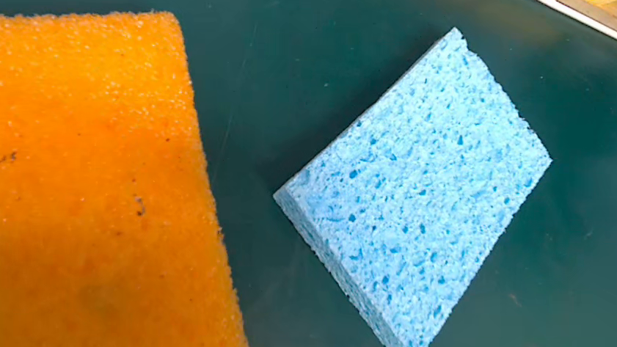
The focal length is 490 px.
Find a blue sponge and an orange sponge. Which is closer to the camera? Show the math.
Blue sponge: pixel (401, 205), depth ~ 19.0 cm
Orange sponge: pixel (103, 300), depth ~ 13.7 cm
Comparison: 13.7 < 19.0
Closer: orange sponge
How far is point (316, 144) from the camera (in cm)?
19.9
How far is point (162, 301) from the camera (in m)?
0.144
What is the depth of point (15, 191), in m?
0.134
